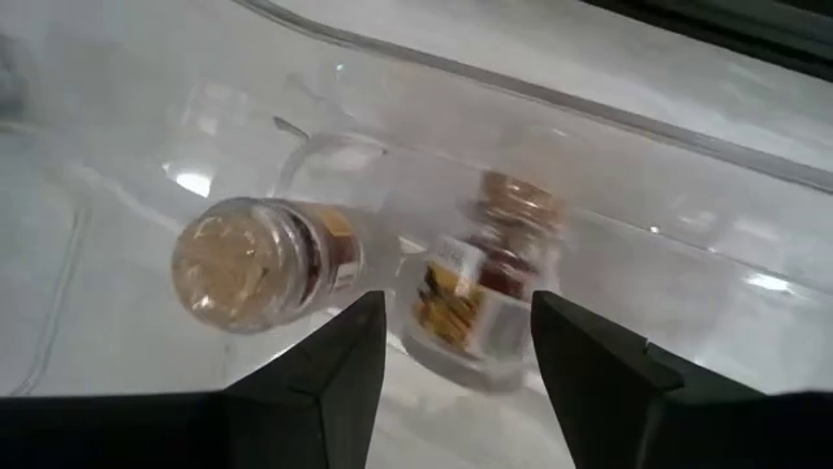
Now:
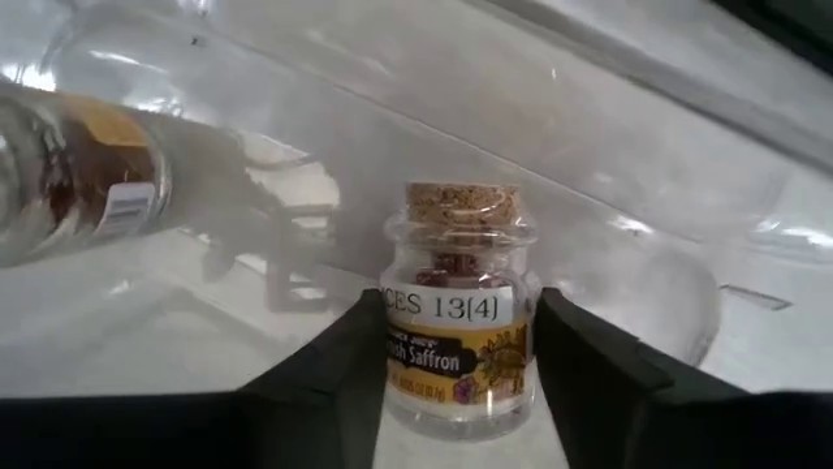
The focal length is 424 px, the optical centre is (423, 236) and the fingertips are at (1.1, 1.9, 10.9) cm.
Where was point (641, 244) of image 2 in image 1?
[788, 302]
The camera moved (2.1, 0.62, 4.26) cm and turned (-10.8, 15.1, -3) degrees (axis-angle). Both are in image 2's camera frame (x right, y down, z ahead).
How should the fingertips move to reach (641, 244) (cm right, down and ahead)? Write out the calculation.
In image 1: (788, 302)
Lens distortion: too large to triangulate
Depth ~ 13.0 cm
Right of the camera = (x - centre x) * depth / focal length = (641 - 423) * 13.0 / 424 = 6.7 cm
Down from the camera = (y - centre y) * depth / focal length = (244 - 236) * 13.0 / 424 = 0.2 cm
Offset = (right, down, depth) - fingertips = (6.7, 0.2, 13.0) - (1.1, 1.9, 10.9) = (5.6, -1.7, 2.1) cm
Between the fingers? no
